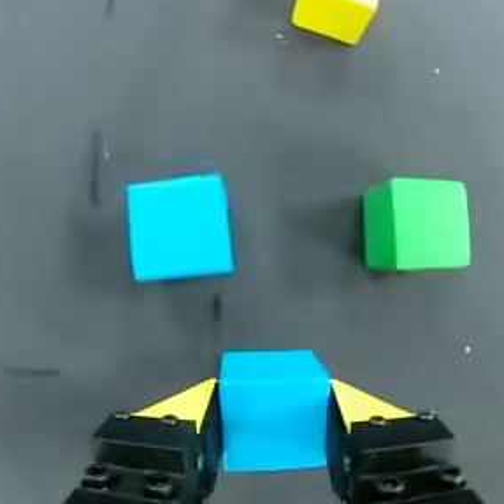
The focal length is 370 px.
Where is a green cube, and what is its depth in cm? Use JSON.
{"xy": [418, 229], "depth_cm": 11.5}
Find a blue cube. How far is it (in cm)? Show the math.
Pixel: (180, 237)
Edges: (174, 179), (183, 279)
Apparent size = √((183 - 174)² + (279 - 179)²) = 100 px
True size ≈ 3.1 cm
Distance = focal length · true size / apparent size = 370 · 3.1 / 100 = 11.5 cm
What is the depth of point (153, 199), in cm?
10.9
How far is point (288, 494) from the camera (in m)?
0.14
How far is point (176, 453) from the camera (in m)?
0.07
